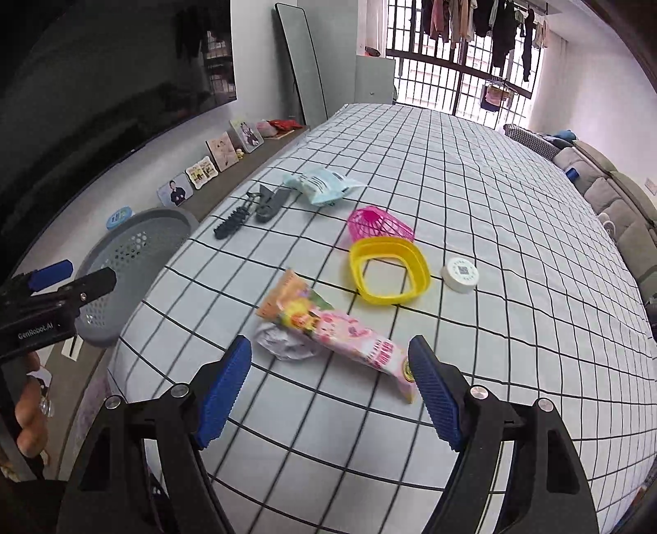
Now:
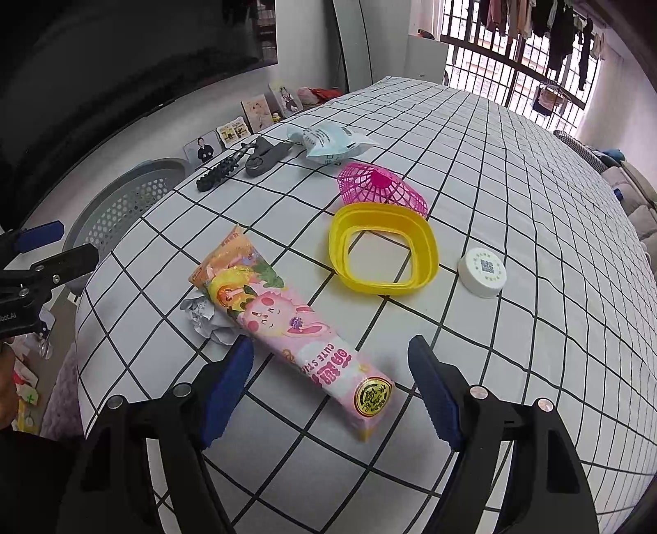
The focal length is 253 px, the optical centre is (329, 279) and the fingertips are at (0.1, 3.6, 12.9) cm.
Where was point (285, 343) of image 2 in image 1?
[350, 344]
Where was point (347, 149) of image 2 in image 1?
[342, 193]
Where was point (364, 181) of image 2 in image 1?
[360, 219]
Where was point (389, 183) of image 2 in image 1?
[378, 217]
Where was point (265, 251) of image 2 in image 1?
[309, 284]
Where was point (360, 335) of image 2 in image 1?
[388, 333]
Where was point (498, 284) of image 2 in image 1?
[473, 281]
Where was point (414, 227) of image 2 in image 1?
[406, 251]
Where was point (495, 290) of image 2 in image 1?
[472, 286]
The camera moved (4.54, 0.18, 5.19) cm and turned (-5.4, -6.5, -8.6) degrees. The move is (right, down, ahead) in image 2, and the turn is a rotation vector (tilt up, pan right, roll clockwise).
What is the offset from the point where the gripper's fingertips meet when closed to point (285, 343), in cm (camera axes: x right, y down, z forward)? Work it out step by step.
Same point in image 1: (350, 344)
Lens distortion: small
With the camera's turn undone = (350, 344) rotated by (5.4, 6.5, 8.6) degrees = (370, 324)
Disparity in x = 370 - 285 = 85 px
Pixels from centre = 370 - 329 = 41 px
Depth = (focal length * move right - pixels from centre * move ahead) / disparity = (253 * 4.54 - 41 * 5.19) / 85 = (1148.62 - 212.79) / 85 = 935.83 / 85 = 11.0 cm
Right of the camera = (x - centre x) * depth / focal length = (285 - 329) * 11.0 / 253 = -1.9 cm
Down from the camera = (y - centre y) * depth / focal length = (343 - 279) * 11.0 / 253 = 2.8 cm
From the fingertips = (right, down, depth) - fingertips = (-1.9, 2.8, 11.0) - (0.1, 3.6, 12.9) = (-2.0, -0.8, -1.9) cm
Would the fingertips close on that exact spot? maybe
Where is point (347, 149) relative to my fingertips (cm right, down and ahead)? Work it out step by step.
Same point in image 1: (342, 193)
Lens distortion: large, but it mostly cancels out here
With the camera's turn undone = (342, 193) rotated by (5.4, 6.5, 8.6) degrees = (387, 169)
Disparity in x = 387 - 347 = 40 px
Pixels from centre = 387 - 329 = 58 px
Depth = (focal length * move right - pixels from centre * move ahead) / disparity = (253 * 4.54 - 58 * 5.19) / 40 = (1148.62 - 301.02) / 40 = 847.6 / 40 = 21.2 cm
Right of the camera ≈ 1.7 cm
Down from the camera ≈ -12.1 cm
From the fingertips = (right, down, depth) - fingertips = (1.7, -12.1, 21.2) - (0.1, 3.6, 12.9) = (1.6, -15.7, 8.3) cm
Would the fingertips close on that exact spot? no
